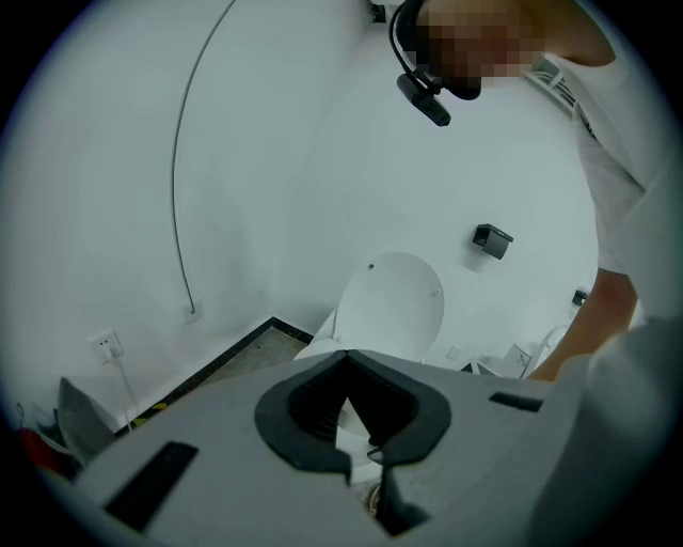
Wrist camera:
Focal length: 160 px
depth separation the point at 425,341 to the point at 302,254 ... 46cm
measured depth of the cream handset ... not in frame
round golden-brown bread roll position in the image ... can't see any round golden-brown bread roll
